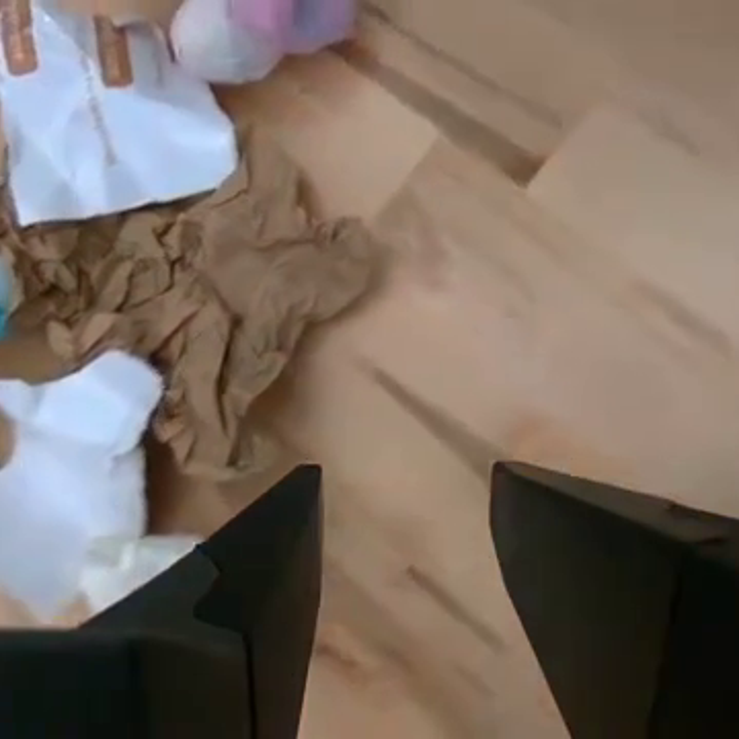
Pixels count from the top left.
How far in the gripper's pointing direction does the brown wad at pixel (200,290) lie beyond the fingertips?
4.6 in
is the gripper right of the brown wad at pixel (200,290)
yes
